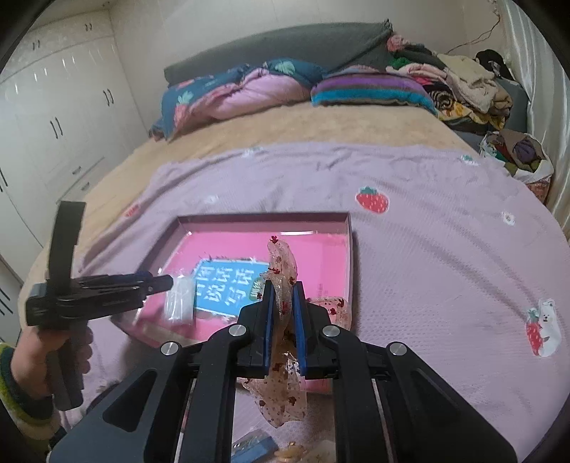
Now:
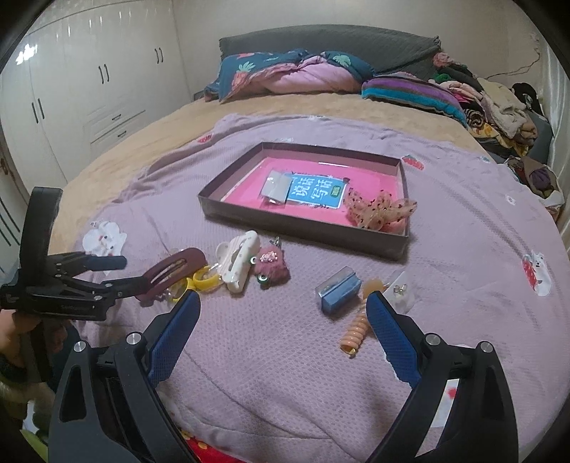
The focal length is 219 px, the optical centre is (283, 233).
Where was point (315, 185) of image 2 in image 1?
[232, 280]
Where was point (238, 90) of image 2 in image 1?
[181, 125]
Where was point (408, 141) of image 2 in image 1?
[367, 160]
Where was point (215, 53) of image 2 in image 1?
[164, 83]
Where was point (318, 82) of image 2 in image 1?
[263, 98]
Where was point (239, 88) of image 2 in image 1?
[182, 123]
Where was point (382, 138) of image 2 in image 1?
[331, 166]
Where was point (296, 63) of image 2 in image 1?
[237, 82]
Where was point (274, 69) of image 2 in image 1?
[214, 94]
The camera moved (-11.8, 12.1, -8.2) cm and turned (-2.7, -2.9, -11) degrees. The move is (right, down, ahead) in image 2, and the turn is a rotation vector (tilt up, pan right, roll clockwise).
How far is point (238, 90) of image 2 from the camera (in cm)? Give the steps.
Match in image 1: (181, 125)
Lens distortion: too large to triangulate
Depth ~ 114.2 cm
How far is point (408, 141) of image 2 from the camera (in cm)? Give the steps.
Match in image 1: (367, 160)
Lens distortion: too large to triangulate
Depth ~ 50.5 cm
